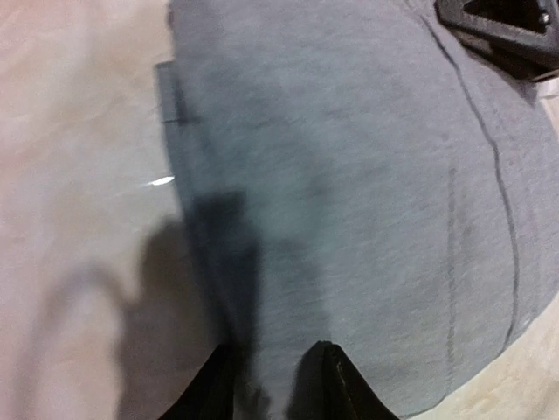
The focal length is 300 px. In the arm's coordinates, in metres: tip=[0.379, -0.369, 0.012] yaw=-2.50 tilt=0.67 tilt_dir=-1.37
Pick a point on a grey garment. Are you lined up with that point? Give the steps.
Grey garment: at (368, 175)
Where the gripper would land if lowered vertically: (278, 359)
Gap right in the picture ≈ 0.036 m
Gap up in the picture ≈ 0.067 m
Picture right, in the arm's axes = (cos(yaw), sin(yaw)) = (cos(-2.50), sin(-2.50)) = (-0.801, -0.598)
Picture up, in the arm's axes = (-sin(yaw), cos(yaw)) = (0.598, -0.801)
Move = gap right × picture right + gap up × picture up = 0.036 × (-0.801, -0.598) + 0.067 × (0.598, -0.801) = (0.011, -0.075) m
Goal = tip + move = (0.379, -0.369) + (0.011, -0.075) = (0.390, -0.444) m
Distance to move = √(0.011² + (-0.075)²) = 0.076 m
Lined up (within 0.02 m)? 0.076 ≥ 0.02, so no
